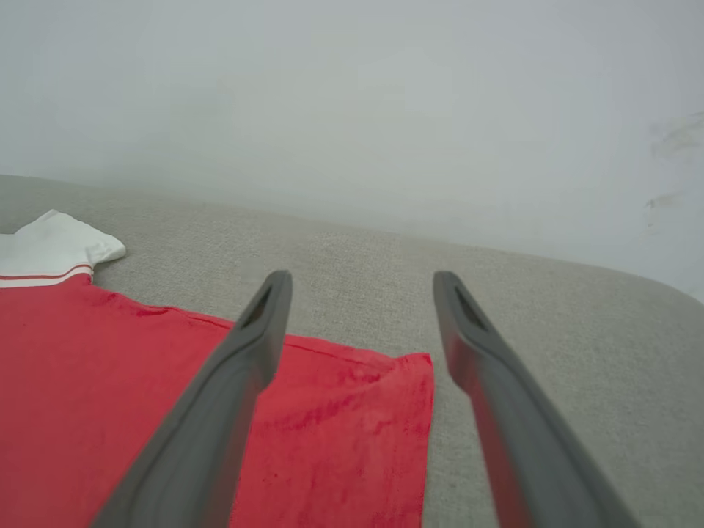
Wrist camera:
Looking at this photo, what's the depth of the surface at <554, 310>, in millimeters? Roughly 312 millimeters.
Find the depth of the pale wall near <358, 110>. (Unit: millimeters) The camera is 521 millimeters from the pale wall near <358, 110>.
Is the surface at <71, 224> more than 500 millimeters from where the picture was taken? nope
